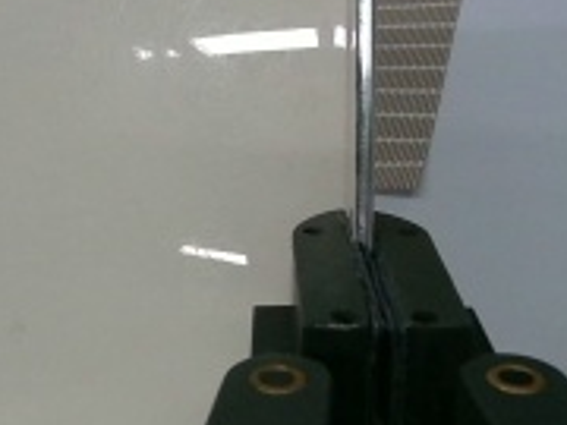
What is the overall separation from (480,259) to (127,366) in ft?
0.381

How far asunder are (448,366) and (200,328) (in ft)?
0.288

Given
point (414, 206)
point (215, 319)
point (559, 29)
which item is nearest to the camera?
point (215, 319)

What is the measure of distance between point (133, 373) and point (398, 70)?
0.560ft

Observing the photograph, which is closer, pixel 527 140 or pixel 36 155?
pixel 36 155

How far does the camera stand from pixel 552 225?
218 millimetres

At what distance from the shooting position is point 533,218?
221 mm

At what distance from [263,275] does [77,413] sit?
0.205 ft

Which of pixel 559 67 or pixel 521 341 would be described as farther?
pixel 559 67

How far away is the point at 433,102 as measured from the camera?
26.3cm

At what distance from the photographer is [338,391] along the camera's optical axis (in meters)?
0.076

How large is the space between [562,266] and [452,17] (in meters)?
0.127

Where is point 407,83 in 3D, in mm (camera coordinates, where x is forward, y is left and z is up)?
(272, -49, 51)

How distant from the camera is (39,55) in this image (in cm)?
17.5

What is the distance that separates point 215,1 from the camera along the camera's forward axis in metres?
0.157

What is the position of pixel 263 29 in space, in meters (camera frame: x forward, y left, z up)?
(0.150, 0.004, 0.040)

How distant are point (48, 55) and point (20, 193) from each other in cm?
3.6

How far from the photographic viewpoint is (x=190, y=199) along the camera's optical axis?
0.158 meters

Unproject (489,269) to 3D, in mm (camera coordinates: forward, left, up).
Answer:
(215, -65, -18)

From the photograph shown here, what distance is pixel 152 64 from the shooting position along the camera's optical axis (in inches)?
6.45

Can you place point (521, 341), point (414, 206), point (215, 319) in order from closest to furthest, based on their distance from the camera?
point (215, 319) → point (521, 341) → point (414, 206)

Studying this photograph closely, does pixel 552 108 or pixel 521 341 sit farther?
pixel 552 108

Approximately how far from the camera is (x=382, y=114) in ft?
0.874
